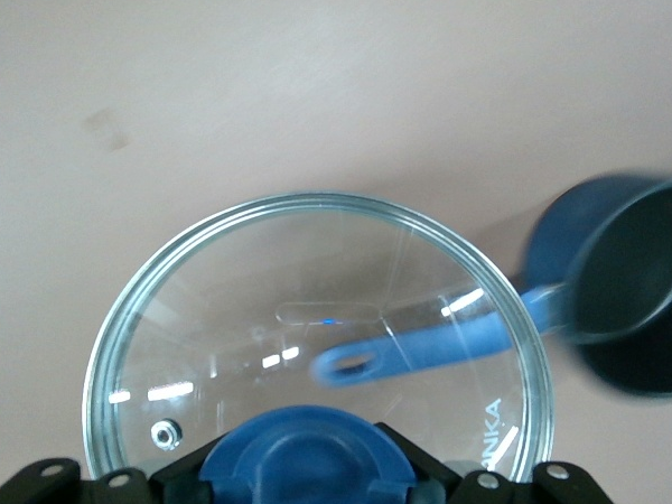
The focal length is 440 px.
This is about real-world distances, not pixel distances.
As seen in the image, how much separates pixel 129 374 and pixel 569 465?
272 mm

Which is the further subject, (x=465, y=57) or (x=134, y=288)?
(x=465, y=57)

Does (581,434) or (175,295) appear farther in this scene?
(581,434)

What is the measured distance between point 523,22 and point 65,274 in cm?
41.3

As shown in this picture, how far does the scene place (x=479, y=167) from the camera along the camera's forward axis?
1.147ft

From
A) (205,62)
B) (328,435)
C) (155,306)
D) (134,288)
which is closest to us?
(328,435)

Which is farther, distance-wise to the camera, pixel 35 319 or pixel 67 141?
pixel 35 319

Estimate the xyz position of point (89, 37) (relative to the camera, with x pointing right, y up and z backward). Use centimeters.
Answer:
(-17.7, 15.4, -31.6)

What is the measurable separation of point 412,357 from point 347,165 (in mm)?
156

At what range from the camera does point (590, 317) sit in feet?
1.256

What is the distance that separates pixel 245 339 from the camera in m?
0.347

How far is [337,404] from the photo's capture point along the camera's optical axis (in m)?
0.337

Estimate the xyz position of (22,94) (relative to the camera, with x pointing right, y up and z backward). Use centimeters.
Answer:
(-23.0, 11.6, -32.4)

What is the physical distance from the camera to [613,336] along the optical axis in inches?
15.23

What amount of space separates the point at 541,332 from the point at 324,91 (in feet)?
0.788

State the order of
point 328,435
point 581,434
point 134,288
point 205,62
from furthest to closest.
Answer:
point 581,434
point 205,62
point 134,288
point 328,435

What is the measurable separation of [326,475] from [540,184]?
0.320m

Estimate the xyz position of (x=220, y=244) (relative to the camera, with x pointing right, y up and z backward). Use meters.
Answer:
(-0.080, 0.005, -0.301)

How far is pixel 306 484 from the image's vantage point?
10.8cm

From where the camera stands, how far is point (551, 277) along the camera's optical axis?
12.36 inches

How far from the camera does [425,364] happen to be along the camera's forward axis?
0.983ft

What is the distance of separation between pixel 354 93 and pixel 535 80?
0.141 meters

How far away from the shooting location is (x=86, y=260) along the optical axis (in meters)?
0.359
